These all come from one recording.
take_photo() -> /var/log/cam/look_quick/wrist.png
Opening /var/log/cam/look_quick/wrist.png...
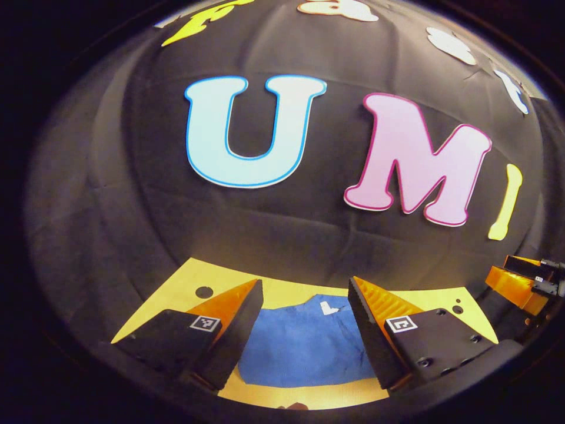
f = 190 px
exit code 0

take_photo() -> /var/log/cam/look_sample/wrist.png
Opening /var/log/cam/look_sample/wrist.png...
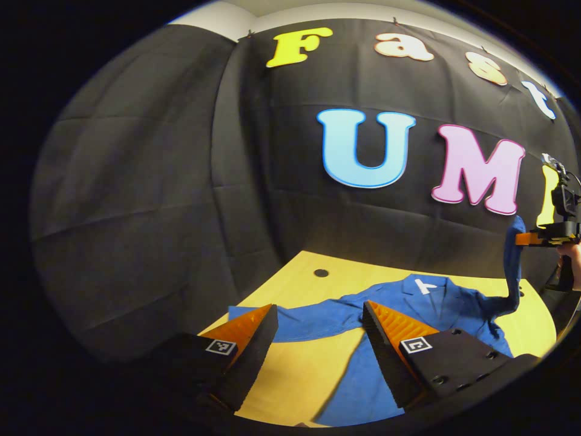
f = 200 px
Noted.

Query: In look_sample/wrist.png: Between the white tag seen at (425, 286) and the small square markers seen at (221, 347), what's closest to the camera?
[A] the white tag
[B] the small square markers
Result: B
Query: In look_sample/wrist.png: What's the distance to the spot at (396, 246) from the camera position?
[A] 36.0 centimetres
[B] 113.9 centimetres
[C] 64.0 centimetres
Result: C
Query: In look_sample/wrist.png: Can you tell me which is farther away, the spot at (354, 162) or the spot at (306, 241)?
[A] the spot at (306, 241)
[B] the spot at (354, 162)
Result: A
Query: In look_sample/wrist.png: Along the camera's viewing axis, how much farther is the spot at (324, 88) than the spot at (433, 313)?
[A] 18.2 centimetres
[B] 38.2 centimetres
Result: A
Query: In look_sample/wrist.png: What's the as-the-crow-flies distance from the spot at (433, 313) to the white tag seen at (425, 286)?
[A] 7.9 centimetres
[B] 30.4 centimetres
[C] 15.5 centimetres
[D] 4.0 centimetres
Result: C
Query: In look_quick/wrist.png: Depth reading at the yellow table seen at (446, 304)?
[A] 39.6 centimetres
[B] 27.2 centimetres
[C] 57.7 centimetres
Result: A
